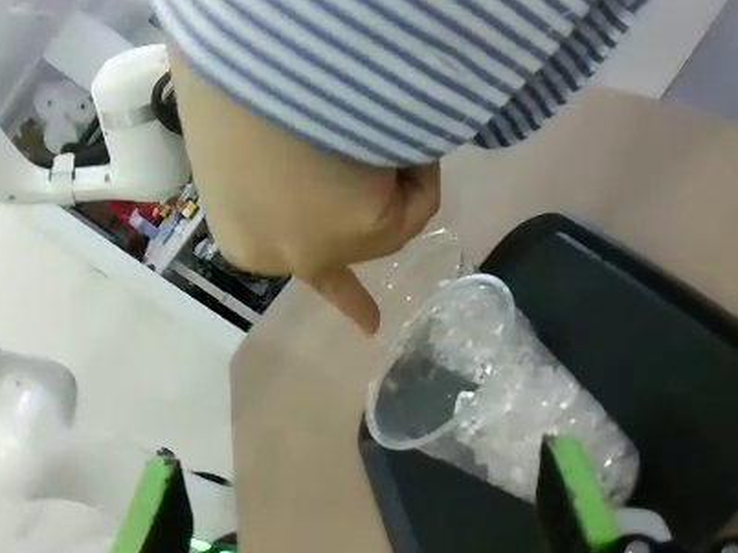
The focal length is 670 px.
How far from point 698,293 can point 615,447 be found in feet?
0.404

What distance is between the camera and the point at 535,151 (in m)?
0.704

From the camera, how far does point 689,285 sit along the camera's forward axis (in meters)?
0.404

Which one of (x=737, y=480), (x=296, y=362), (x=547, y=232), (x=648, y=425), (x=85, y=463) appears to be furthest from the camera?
(x=296, y=362)

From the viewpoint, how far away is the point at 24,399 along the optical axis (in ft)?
2.544

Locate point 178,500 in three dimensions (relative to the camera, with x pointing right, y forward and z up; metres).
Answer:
(-0.037, 0.125, -0.045)

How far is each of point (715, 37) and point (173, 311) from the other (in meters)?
2.165

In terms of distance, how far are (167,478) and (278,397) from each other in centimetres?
82.3

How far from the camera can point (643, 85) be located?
2466mm

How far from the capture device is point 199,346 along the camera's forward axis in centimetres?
197.8

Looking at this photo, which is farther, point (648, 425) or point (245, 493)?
point (245, 493)

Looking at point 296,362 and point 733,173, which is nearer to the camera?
point 733,173

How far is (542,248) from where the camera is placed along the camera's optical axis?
0.573 meters

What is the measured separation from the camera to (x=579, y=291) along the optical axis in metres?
0.500

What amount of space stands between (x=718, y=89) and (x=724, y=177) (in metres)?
1.963

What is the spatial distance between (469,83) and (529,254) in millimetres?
445

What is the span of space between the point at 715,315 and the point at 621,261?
0.378 ft

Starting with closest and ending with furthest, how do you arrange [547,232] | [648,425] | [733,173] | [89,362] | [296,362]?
[648,425] → [733,173] → [547,232] → [296,362] → [89,362]

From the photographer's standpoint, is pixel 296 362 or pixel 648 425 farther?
pixel 296 362

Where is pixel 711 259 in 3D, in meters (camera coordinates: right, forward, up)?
(0.224, 0.399, 0.009)

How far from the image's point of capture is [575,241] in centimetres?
53.7

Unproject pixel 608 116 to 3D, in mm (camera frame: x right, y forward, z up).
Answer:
(234, 609, 151)

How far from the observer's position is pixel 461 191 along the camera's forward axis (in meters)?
0.818
